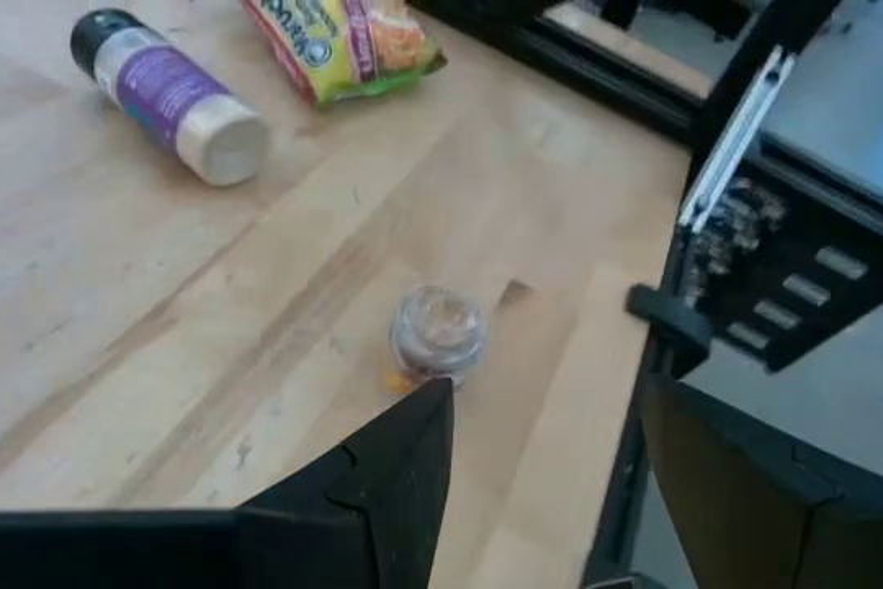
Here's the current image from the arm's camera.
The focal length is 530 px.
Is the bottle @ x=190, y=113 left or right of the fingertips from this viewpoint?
Left

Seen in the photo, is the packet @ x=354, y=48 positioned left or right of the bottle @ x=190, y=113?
Right

